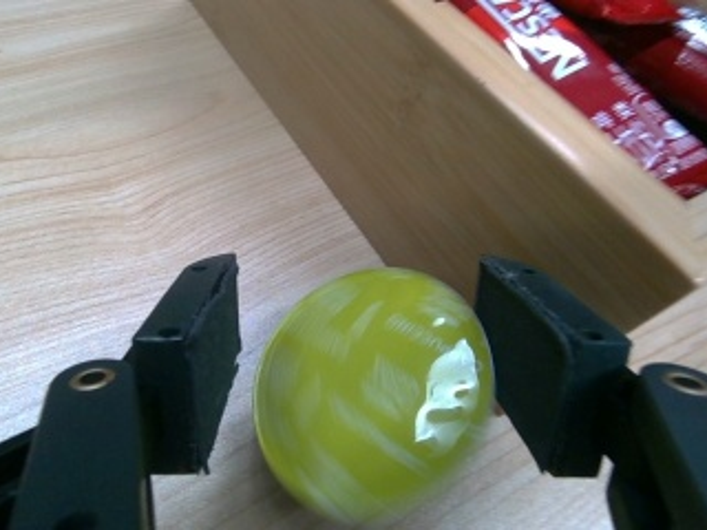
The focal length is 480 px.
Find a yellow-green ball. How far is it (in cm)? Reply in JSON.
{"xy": [372, 387], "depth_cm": 7.5}
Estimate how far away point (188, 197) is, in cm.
16.7
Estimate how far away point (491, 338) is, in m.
0.088
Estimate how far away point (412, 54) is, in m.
0.108
